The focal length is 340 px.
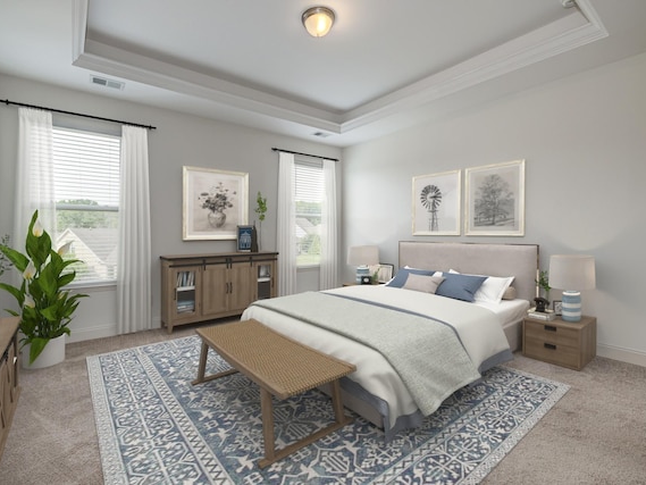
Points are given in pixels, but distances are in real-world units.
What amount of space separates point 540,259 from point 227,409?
3484 mm

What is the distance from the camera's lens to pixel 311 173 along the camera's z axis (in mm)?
5798

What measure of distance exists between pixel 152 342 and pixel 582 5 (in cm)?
482

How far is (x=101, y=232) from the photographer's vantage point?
383cm

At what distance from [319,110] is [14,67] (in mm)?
3432

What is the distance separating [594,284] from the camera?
314 cm

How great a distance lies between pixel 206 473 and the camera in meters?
1.74

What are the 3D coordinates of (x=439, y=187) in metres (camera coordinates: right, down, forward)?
(1.57, -0.73, 4.65)

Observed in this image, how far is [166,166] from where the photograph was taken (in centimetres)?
424

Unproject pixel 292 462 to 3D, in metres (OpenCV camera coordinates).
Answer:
(-0.17, 1.19, 1.83)

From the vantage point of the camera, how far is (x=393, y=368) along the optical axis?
209 centimetres

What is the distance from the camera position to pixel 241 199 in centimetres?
492

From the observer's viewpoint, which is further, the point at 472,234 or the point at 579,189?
the point at 472,234

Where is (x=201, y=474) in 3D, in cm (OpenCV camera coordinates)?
(-63, 120, 173)

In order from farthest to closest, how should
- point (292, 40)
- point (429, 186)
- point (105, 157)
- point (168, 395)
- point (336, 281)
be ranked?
point (336, 281)
point (429, 186)
point (105, 157)
point (292, 40)
point (168, 395)

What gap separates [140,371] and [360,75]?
149 inches

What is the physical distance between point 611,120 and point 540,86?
0.76 metres

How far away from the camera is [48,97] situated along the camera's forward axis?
11.3 ft

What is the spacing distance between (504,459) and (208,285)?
342cm

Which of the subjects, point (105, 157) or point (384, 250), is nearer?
point (105, 157)

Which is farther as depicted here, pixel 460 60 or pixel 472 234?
pixel 472 234

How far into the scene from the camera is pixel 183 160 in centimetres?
437

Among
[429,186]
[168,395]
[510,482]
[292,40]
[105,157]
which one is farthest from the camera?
[429,186]
